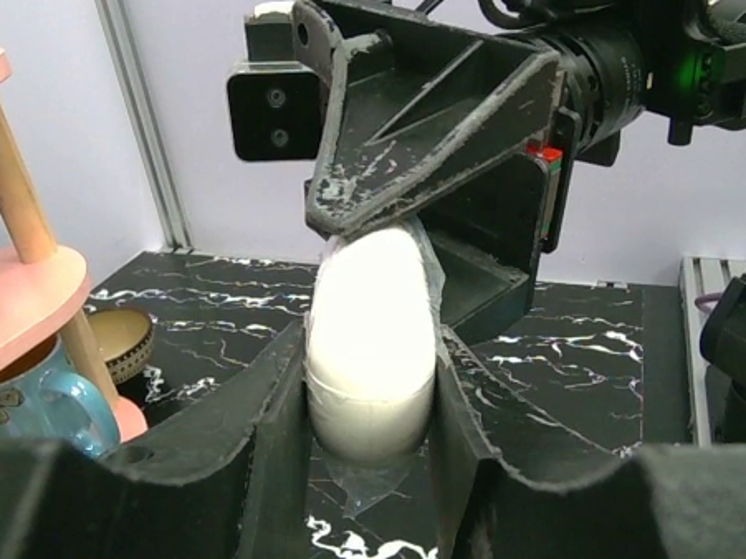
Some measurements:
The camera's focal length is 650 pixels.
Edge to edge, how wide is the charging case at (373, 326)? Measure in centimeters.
Approximately 2.3 cm.
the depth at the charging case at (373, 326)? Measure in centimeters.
It's roughly 11.2 cm from the lens.
